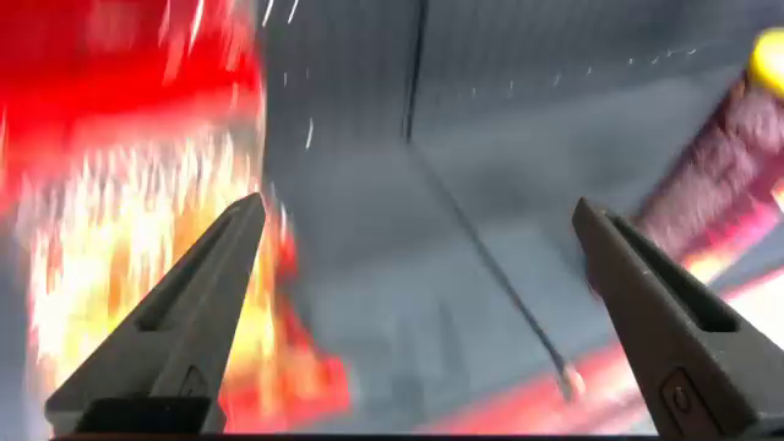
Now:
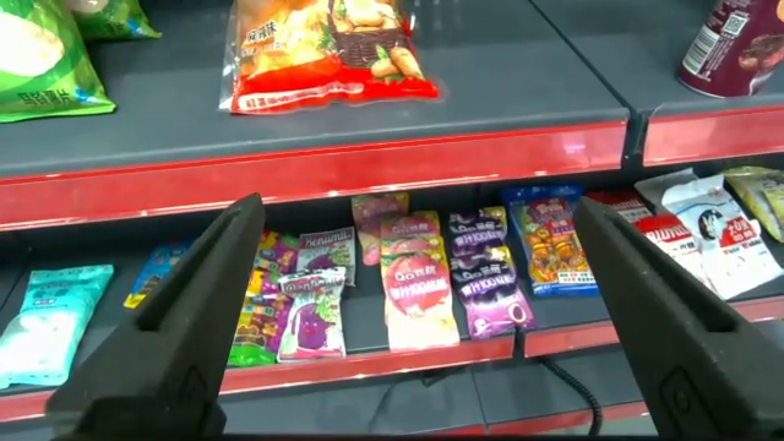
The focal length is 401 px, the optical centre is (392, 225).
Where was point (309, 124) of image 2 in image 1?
out of view
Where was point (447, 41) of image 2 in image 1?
[337, 265]
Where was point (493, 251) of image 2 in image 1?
hidden
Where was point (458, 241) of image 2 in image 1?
hidden
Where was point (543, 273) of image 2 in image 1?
hidden
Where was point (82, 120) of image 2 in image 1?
out of view
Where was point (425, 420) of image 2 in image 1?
out of view
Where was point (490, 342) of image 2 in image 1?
out of view
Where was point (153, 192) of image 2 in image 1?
out of view
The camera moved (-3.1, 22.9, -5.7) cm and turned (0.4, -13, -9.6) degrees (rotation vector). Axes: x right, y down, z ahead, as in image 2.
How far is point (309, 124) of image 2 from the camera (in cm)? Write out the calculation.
Same point in image 1: out of view, so can't triangulate
Depth by eye ≈ 31.9 cm
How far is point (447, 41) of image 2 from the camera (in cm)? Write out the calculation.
Same point in image 1: (337, 265)
Lens distortion: small
Corrected for the turn = (337, 265) rotated by (-0.4, 13, 9.6) degrees = (422, 265)
Shift in y = 265 − 41 = 224 px
Pixels from centre = 265 − 225 = 40 px
Depth = (focal length × move down − pixels from centre × move ahead) ÷ shift = (401 × 22.9 − 40 × (-5.7)) ÷ 224 = (9182.9 − (-228)) ÷ 224 = 9410.9 ÷ 224 = 42.0 cm
